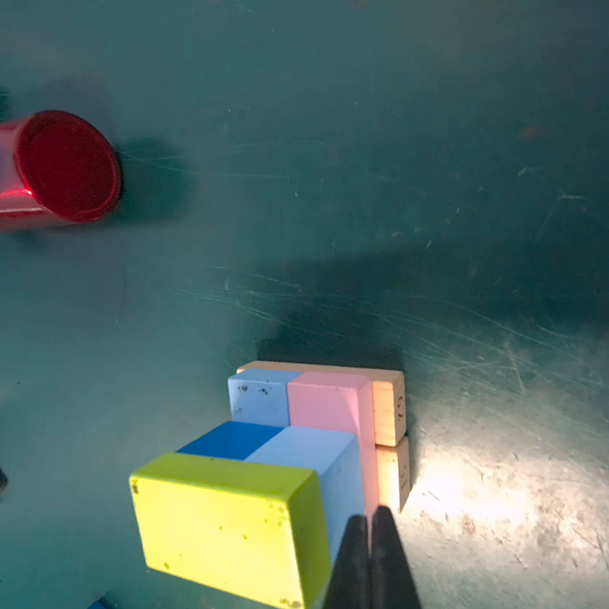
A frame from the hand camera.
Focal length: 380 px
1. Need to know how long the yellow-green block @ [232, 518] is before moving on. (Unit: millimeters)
59 millimeters or so.
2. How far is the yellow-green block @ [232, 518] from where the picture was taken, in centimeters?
10 centimeters or so.
